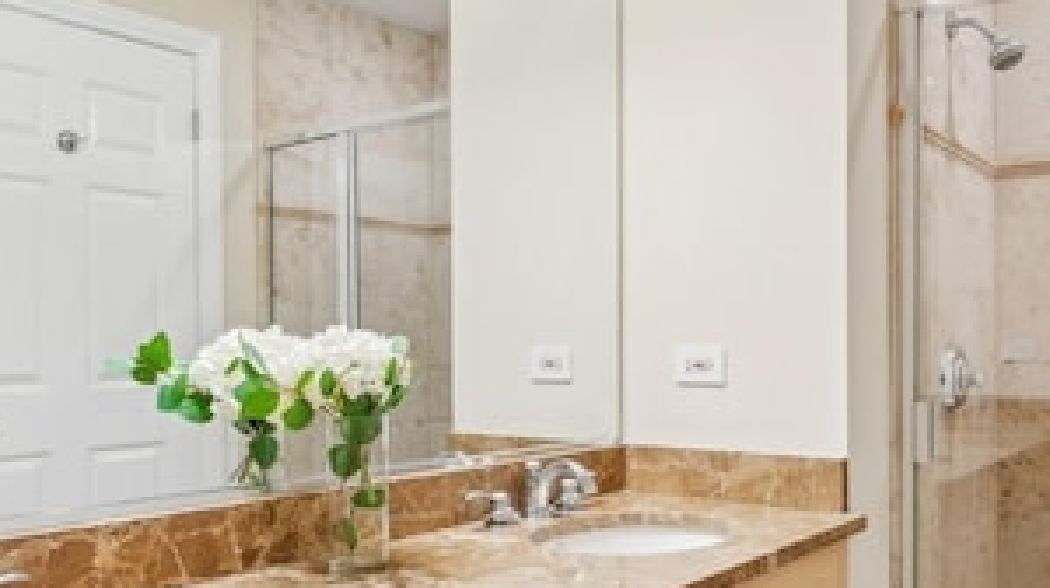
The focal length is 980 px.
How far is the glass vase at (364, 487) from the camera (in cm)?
144.1
